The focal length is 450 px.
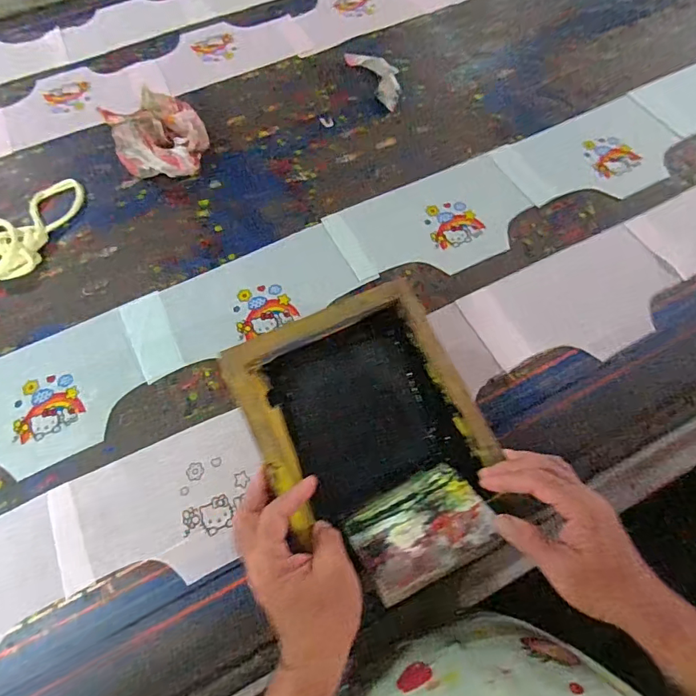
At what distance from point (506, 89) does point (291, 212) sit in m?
0.426

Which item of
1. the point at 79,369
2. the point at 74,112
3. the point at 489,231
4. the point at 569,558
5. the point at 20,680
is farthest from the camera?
the point at 74,112

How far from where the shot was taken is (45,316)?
1.967 ft

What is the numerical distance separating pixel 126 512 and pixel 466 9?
1018 millimetres

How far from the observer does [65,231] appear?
2.127 feet

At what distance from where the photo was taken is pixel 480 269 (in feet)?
1.991

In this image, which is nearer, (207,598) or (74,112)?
(207,598)

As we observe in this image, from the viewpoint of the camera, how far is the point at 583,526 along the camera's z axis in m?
0.371

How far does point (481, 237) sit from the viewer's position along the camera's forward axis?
630mm

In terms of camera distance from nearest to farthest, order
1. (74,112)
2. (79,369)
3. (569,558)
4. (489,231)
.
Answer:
(569,558) < (79,369) < (489,231) < (74,112)

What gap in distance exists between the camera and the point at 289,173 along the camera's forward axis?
2.258ft

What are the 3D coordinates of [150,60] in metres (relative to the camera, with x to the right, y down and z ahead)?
(-0.351, -0.513, 0.793)

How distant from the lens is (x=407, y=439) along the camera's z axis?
0.506 metres

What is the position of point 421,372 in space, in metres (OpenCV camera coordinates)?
(0.084, 0.027, 0.517)

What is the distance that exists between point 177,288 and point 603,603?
565 millimetres

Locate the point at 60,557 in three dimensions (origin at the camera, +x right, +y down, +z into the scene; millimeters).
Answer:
(-296, 215, 472)

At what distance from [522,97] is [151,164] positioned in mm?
604

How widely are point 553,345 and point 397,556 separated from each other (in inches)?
12.84

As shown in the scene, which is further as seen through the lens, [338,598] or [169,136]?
[169,136]

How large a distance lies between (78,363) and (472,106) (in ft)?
2.312

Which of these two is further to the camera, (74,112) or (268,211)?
(74,112)

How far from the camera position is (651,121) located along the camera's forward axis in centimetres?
71.3

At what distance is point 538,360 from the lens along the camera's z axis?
55.2 cm
